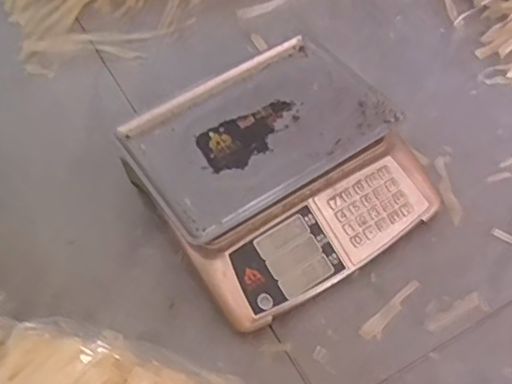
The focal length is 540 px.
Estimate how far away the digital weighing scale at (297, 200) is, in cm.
76.4
